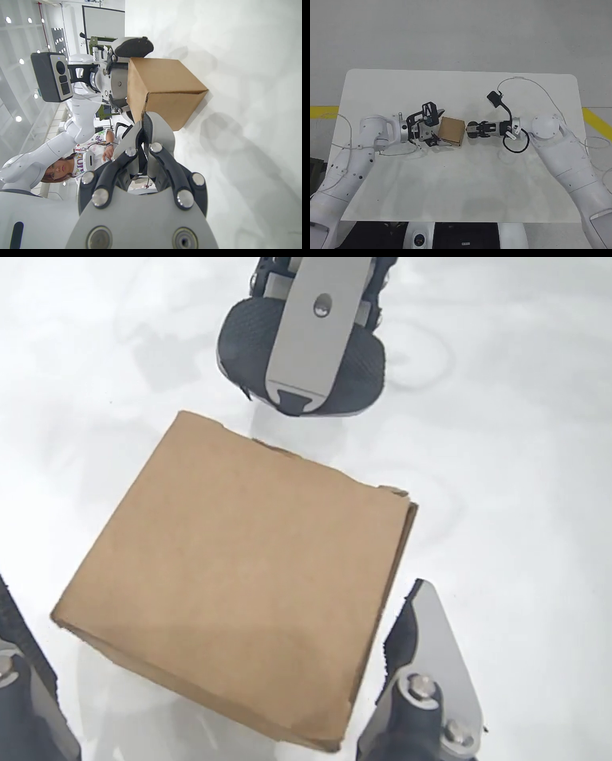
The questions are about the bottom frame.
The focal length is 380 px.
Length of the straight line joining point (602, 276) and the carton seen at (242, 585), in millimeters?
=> 502 mm
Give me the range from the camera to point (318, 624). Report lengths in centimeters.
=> 9.9 cm
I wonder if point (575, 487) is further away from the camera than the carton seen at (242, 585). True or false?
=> true
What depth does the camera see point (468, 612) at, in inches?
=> 8.1 in
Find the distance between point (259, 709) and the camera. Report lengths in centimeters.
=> 8.5 cm
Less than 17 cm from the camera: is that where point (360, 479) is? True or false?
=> false
